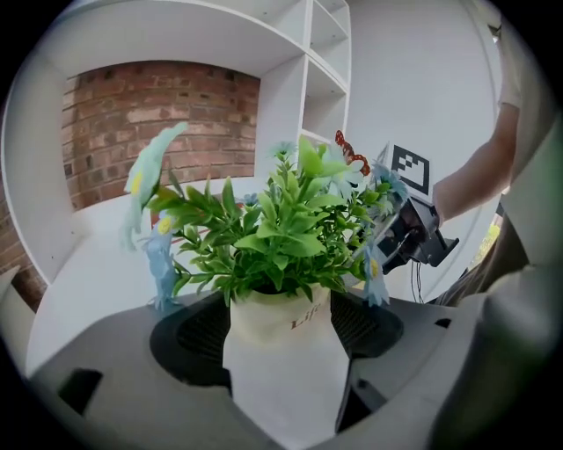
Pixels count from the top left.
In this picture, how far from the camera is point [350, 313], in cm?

About 6.0 cm from the camera.

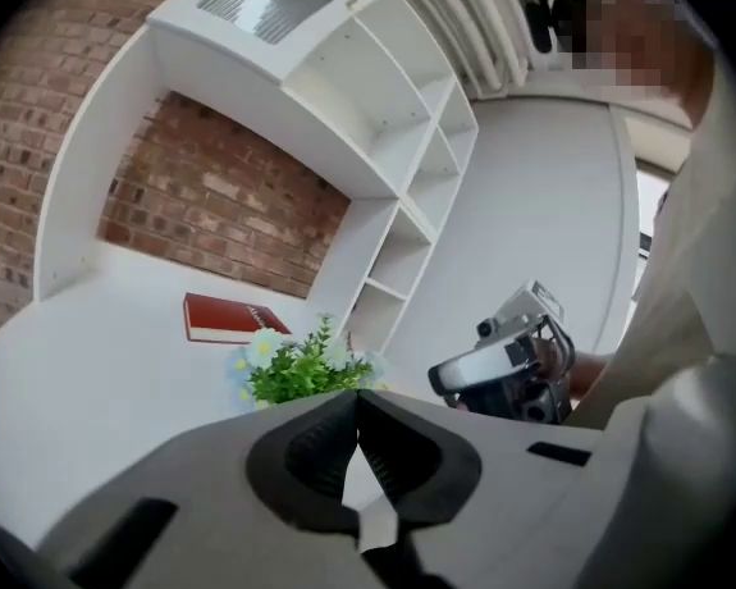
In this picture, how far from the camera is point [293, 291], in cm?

About 75.6 cm from the camera.

